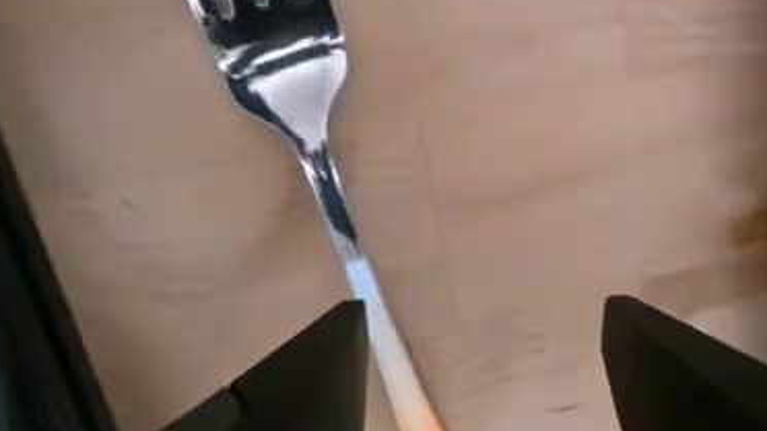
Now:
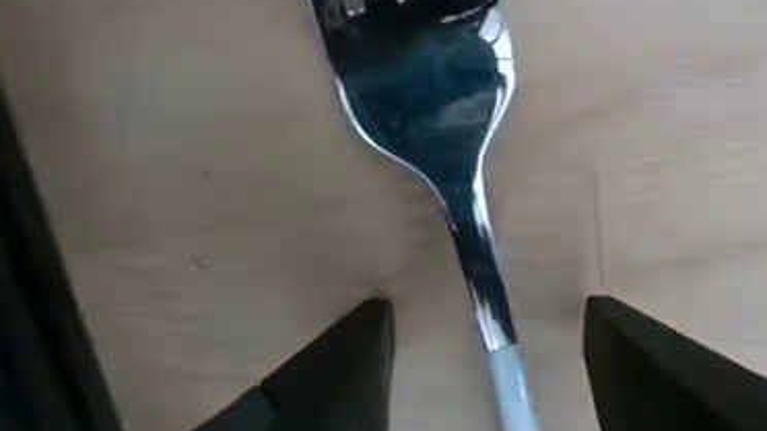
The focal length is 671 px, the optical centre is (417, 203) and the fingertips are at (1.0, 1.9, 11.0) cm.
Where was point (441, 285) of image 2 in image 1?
[311, 219]
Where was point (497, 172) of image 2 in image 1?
[344, 131]
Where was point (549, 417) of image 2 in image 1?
[405, 327]
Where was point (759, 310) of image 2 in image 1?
[573, 232]
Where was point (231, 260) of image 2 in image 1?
[154, 200]
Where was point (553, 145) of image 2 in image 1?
[390, 108]
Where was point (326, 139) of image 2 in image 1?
[218, 110]
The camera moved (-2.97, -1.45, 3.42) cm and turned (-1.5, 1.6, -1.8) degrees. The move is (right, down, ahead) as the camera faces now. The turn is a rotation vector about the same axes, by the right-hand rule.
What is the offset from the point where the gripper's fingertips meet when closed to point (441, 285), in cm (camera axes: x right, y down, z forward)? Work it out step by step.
In image 1: (311, 219)
Lens distortion: small
With the camera's turn undone = (311, 219) rotated by (1.5, -1.6, 1.8) degrees = (292, 198)
Disparity in x = 292 - 441 = -149 px
Pixels from centre = 292 - 417 = -125 px
Depth = (focal length * move right - pixels from centre * move ahead) / disparity = (671 * (-2.97) - (-125) * 3.42) / (-149) = (-1992.87 - (-427.5)) / (-149) = -1565.37 / (-149) = 10.5 cm
Right of the camera = (x - centre x) * depth / focal length = (441 - 417) * 10.5 / 671 = 0.4 cm
Down from the camera = (y - centre y) * depth / focal length = (285 - 203) * 10.5 / 671 = 1.3 cm
From the fingertips = (right, down, depth) - fingertips = (0.4, 1.3, 10.5) - (1.0, 1.9, 11.0) = (-0.6, -0.6, -0.5) cm
Between the fingers? yes
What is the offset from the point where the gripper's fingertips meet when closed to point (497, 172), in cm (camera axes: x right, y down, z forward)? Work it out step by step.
In image 1: (344, 131)
Lens distortion: small
With the camera's turn undone = (344, 131) rotated by (1.5, -1.6, 1.8) degrees = (327, 110)
Disparity in x = 327 - 497 = -170 px
Pixels from centre = 327 - 417 = -90 px
Depth = (focal length * move right - pixels from centre * move ahead) / disparity = (671 * (-2.97) - (-90) * 3.42) / (-170) = (-1992.87 - (-307.8)) / (-170) = -1685.07 / (-170) = 9.9 cm
Right of the camera = (x - centre x) * depth / focal length = (497 - 417) * 9.9 / 671 = 1.2 cm
Down from the camera = (y - centre y) * depth / focal length = (172 - 203) * 9.9 / 671 = -0.5 cm
From the fingertips = (right, down, depth) - fingertips = (1.2, -0.5, 9.9) - (1.0, 1.9, 11.0) = (0.2, -2.4, -1.1) cm
Between the fingers? no
